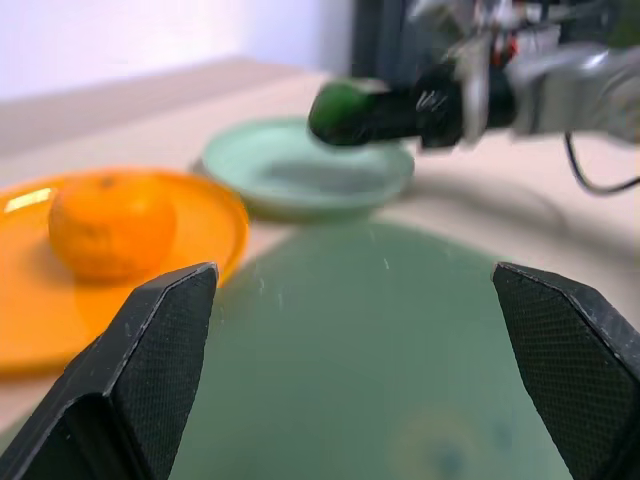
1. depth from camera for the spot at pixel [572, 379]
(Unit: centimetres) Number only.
7.0
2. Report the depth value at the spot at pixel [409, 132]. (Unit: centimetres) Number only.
29.6
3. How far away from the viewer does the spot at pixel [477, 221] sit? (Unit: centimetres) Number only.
32.6
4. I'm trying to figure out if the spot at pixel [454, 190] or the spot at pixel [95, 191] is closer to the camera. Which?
spot at pixel [95, 191]
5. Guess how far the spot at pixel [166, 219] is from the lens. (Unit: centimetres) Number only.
24.1
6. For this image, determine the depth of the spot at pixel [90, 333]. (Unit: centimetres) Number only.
20.6
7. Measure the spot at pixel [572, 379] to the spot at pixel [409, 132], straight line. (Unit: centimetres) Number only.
25.1
